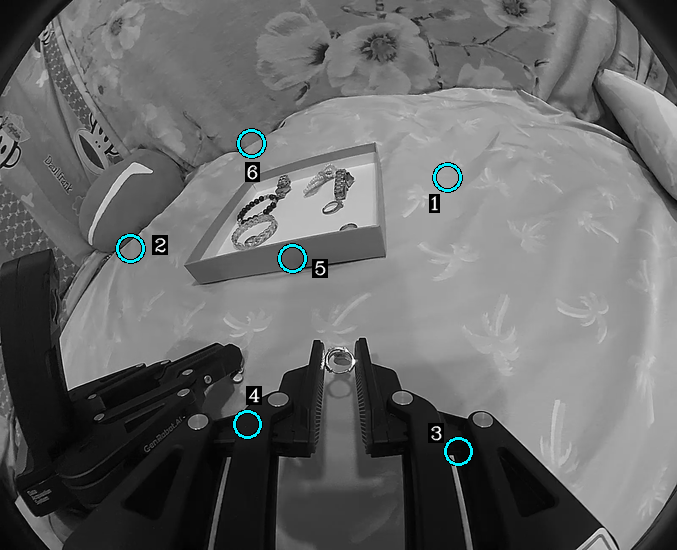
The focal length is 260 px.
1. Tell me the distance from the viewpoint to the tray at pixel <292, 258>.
221 millimetres
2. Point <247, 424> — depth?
66 millimetres
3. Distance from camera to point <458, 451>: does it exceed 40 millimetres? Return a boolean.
true
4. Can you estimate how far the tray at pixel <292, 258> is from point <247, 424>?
168 millimetres
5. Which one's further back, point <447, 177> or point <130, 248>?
point <130, 248>
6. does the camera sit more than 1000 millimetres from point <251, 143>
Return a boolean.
false
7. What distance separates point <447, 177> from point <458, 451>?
286 millimetres
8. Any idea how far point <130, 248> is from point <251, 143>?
396 millimetres
